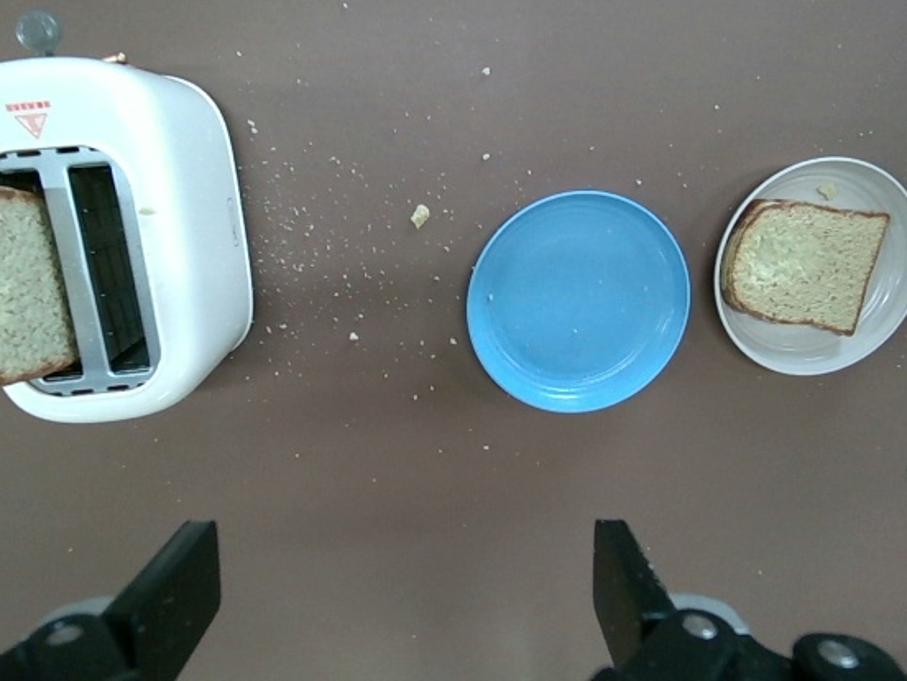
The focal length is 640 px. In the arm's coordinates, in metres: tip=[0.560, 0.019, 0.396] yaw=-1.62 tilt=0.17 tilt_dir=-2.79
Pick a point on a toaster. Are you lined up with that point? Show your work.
Toaster: at (124, 147)
Going straight down, the gripper lands at: (406, 254)
Error right in the image ~ -0.160 m
Error up in the image ~ 0.097 m
Image right, in the arm's axes = (cos(yaw), sin(yaw)) = (cos(-1.62), sin(-1.62)) = (-0.049, -0.999)
Image up, in the arm's axes = (-sin(yaw), cos(yaw)) = (0.999, -0.049)
Move = error right * image right + error up * image up = -0.160 * (-0.049, -0.999) + 0.097 * (0.999, -0.049) = (0.105, 0.155) m
Goal = tip + move = (0.560, 0.019) + (0.105, 0.155) = (0.665, 0.174) m
Length of the move = sqrt(0.105**2 + 0.155**2) = 0.187 m
Lined up (within 0.02 m)? 0.187 >= 0.02, so no
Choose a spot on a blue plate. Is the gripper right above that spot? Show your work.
Blue plate: at (577, 306)
Going straight down, the gripper lands at: (406, 254)
Error right in the image ~ 0.152 m
Error up in the image ~ -0.051 m
Image right, in the arm's axes = (cos(yaw), sin(yaw)) = (cos(-1.62), sin(-1.62)) = (-0.049, -0.999)
Image up, in the arm's axes = (-sin(yaw), cos(yaw)) = (0.999, -0.049)
Move = error right * image right + error up * image up = 0.152 * (-0.049, -0.999) + (-0.051) * (0.999, -0.049) = (-0.058, -0.149) m
Goal = tip + move = (0.560, 0.019) + (-0.058, -0.149) = (0.502, -0.130) m
Length of the move = sqrt((-0.058)**2 + (-0.149)**2) = 0.160 m
Lined up (within 0.02 m)? 0.160 >= 0.02, so no
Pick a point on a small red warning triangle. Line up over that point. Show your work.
Small red warning triangle: at (33, 122)
Going straight down, the gripper lands at: (406, 254)
Error right in the image ~ -0.208 m
Error up in the image ~ 0.112 m
Image right, in the arm's axes = (cos(yaw), sin(yaw)) = (cos(-1.62), sin(-1.62)) = (-0.049, -0.999)
Image up, in the arm's axes = (-sin(yaw), cos(yaw)) = (0.999, -0.049)
Move = error right * image right + error up * image up = -0.208 * (-0.049, -0.999) + 0.112 * (0.999, -0.049) = (0.122, 0.202) m
Goal = tip + move = (0.560, 0.019) + (0.122, 0.202) = (0.682, 0.221) m
Length of the move = sqrt(0.122**2 + 0.202**2) = 0.236 m
Lined up before the move (within 0.02 m)? 0.236 >= 0.02, so no
